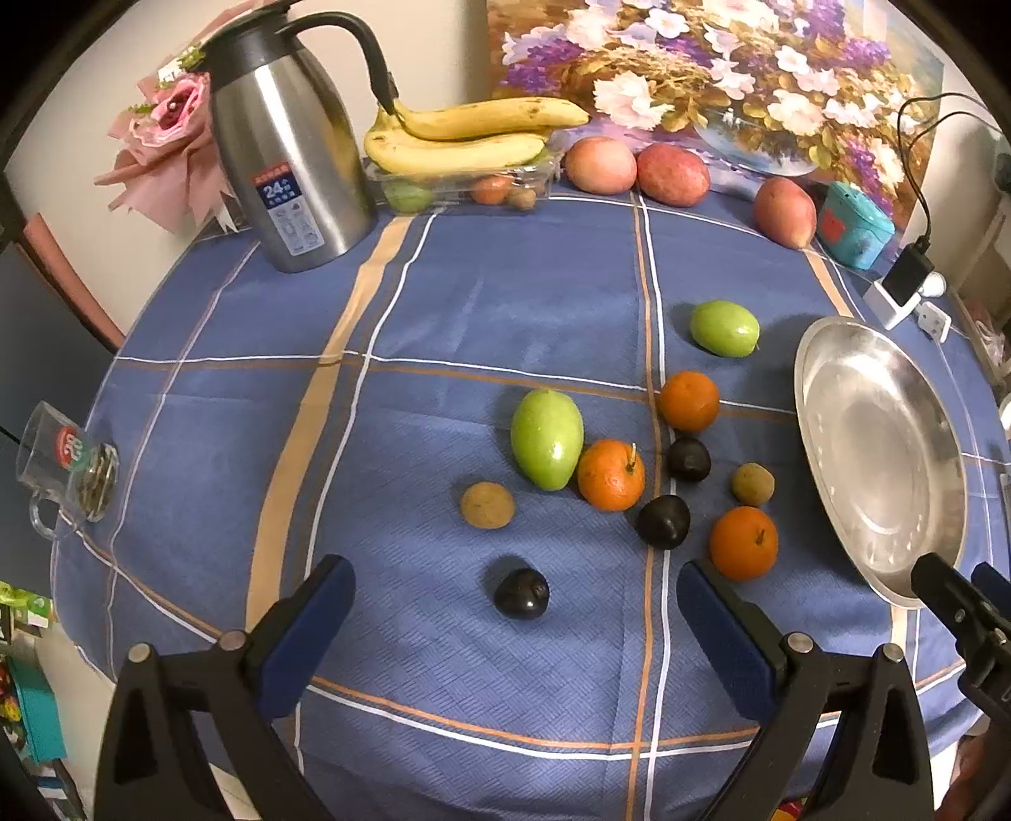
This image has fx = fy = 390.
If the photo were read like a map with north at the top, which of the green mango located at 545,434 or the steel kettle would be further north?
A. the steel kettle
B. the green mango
A
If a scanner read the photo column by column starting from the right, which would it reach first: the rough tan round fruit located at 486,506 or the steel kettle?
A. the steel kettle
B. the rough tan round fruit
B
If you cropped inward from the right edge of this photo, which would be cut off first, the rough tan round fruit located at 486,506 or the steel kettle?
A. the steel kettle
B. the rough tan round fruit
B
